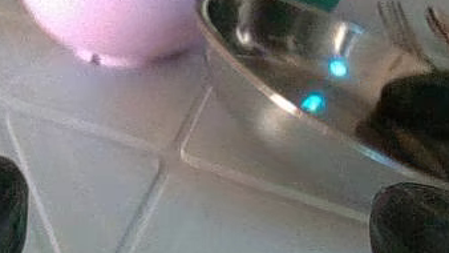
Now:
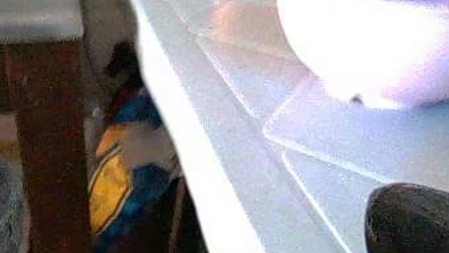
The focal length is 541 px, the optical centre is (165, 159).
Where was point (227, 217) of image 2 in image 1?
out of view
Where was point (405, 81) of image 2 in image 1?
[126, 42]
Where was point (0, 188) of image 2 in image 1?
on the gripper
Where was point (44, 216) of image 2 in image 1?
out of view
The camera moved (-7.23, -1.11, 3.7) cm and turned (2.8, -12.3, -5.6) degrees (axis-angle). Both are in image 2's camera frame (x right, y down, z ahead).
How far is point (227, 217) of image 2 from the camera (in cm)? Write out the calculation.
Match in image 1: out of view, so can't triangulate
Depth ≈ 22.7 cm
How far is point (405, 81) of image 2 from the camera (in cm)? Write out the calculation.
Match in image 1: (126, 42)
Lens distortion: small
With the camera's turn undone = (126, 42) rotated by (-2.8, 12.3, 5.6) degrees = (253, 71)
Disparity in x = 253 - 405 = -152 px
Pixels from centre = 253 - 165 = 88 px
Depth = (focal length × move right - pixels from centre × move ahead) / disparity = (541 × (-7.23) - 88 × 3.7) / (-152) = (-3911.43 - 325.6) / (-152) = -4237.03 / (-152) = 27.9 cm
